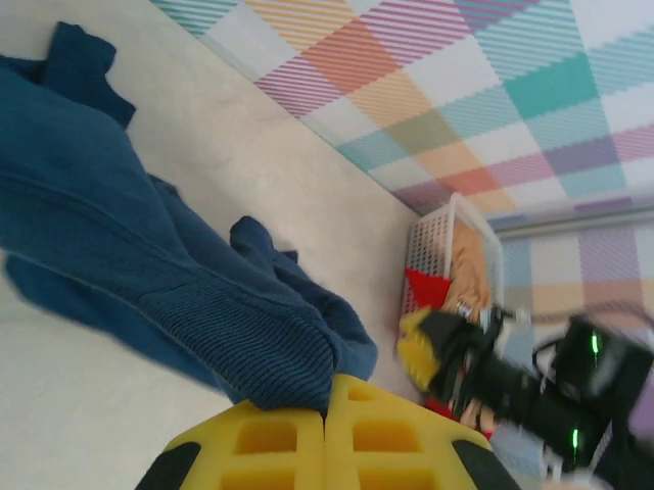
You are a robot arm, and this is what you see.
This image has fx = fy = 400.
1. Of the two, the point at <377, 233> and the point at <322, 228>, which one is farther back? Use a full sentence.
Seen from the camera, of the point at <377, 233> and the point at <322, 228> the further one is the point at <377, 233>.
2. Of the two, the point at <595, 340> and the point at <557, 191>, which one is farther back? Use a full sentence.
Seen from the camera, of the point at <595, 340> and the point at <557, 191> the further one is the point at <557, 191>.
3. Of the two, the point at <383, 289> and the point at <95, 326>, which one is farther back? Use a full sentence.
Seen from the camera, of the point at <383, 289> and the point at <95, 326> the further one is the point at <383, 289>.
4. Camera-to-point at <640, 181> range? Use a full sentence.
In this image, the depth of the point at <640, 181> is roughly 652 millimetres.
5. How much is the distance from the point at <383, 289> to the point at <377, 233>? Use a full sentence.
The distance separating the point at <383, 289> and the point at <377, 233> is roughly 98 millimetres.
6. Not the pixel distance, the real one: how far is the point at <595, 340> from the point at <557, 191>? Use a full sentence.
The actual distance between the point at <595, 340> and the point at <557, 191> is close to 446 millimetres.
